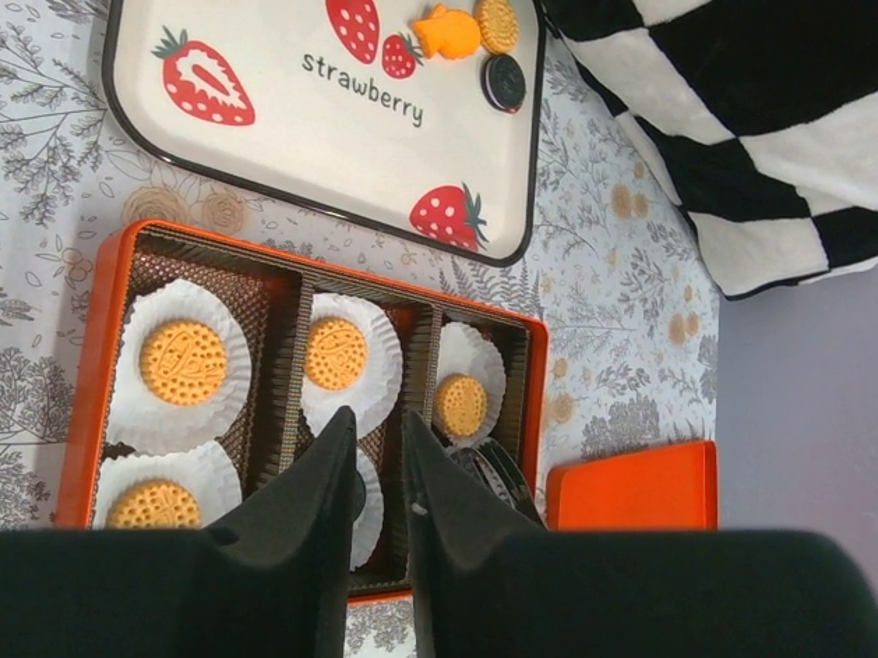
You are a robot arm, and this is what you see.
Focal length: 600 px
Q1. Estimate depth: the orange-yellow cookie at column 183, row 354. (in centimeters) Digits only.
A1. 34.0

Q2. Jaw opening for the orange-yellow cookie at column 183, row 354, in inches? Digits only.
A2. 1.9

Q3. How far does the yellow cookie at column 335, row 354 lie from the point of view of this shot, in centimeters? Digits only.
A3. 39.9

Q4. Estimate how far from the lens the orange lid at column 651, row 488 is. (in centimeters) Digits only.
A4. 67.3

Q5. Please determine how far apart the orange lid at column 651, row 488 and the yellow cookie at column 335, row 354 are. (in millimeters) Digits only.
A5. 457

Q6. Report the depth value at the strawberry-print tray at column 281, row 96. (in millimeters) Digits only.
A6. 393

